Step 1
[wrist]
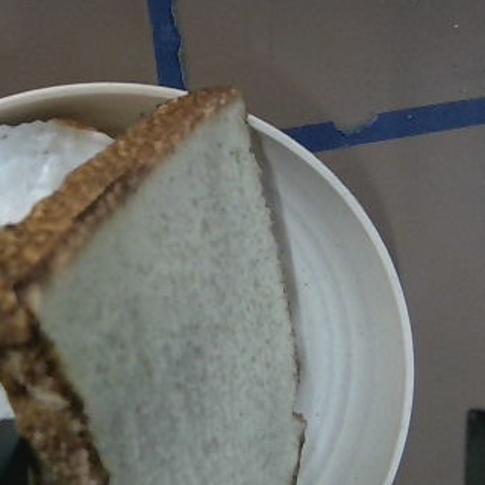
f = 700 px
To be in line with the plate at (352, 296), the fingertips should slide 0.041 meters right.
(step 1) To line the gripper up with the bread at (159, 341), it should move 0.020 meters left and 0.023 meters up.
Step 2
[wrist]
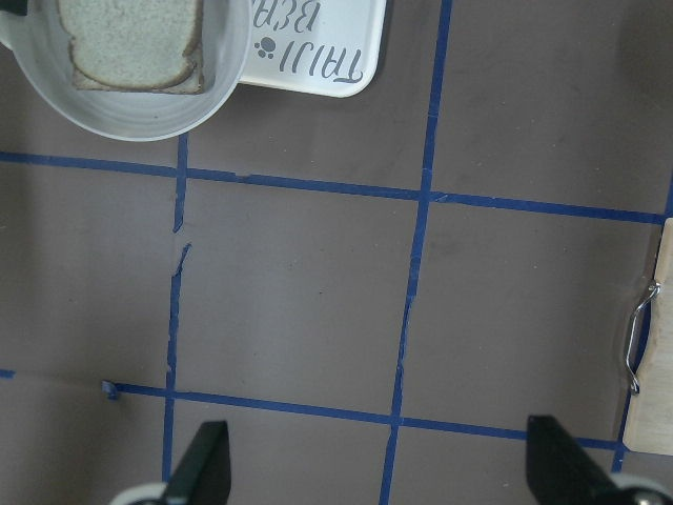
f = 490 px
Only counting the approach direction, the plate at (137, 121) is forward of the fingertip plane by 0.273 meters.
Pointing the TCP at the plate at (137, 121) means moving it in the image up.
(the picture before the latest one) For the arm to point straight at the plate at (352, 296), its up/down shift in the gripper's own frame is 0.010 meters up.
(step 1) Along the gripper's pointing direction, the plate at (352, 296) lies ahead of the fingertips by 0.078 meters.
